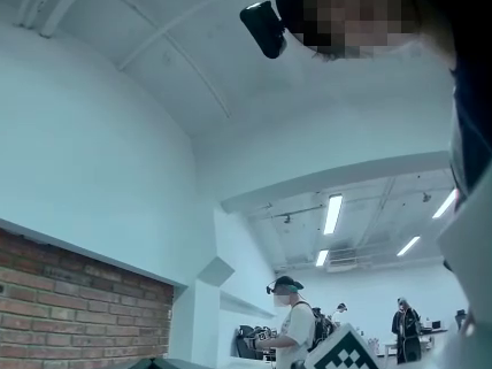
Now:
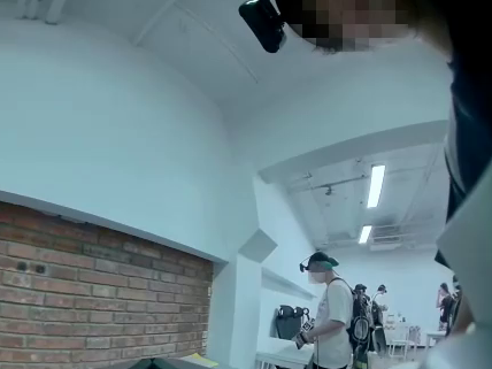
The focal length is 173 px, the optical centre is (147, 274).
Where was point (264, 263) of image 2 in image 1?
[223, 287]
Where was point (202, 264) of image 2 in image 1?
[163, 288]
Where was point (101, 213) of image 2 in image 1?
[63, 237]
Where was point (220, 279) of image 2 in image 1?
[179, 303]
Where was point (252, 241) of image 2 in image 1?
[210, 267]
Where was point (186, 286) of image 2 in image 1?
[147, 310]
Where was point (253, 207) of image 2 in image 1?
[212, 236]
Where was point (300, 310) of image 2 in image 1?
[260, 330]
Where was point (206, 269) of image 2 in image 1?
[166, 293]
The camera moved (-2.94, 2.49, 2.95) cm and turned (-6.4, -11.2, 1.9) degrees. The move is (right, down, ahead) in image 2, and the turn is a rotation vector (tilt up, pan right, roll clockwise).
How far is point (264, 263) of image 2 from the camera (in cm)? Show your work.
Match in image 1: (223, 287)
Lens distortion: too large to triangulate
Depth ≈ 147.1 cm
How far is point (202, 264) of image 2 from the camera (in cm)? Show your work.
Match in image 1: (163, 288)
Lens distortion: small
Corrected for the turn = (163, 288) rotated by (6.4, 11.2, -1.9) degrees = (198, 268)
Shift in x = 198 - 202 = -4 px, too small to triangulate
Depth ≈ 114.3 cm
